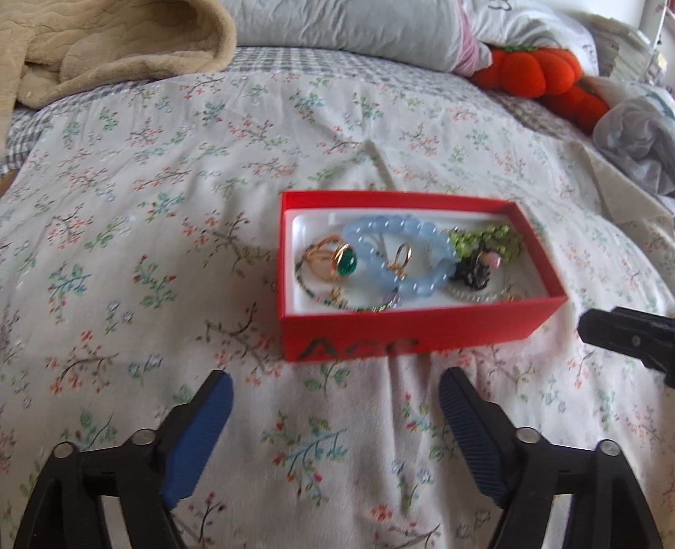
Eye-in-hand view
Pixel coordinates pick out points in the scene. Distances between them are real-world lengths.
The distance from the spot at pixel column 257, row 74 to the spot at pixel column 360, row 455 is 45 centimetres.
The distance from the spot at pixel column 72, row 285 to the spot at pixel column 322, row 431 is 21 centimetres.
The distance from the spot at pixel column 307, row 419 to the spot at pixel column 266, row 74 is 42 centimetres.
In this image, the depth of the spot at pixel column 257, row 74 is roughly 35 centimetres.
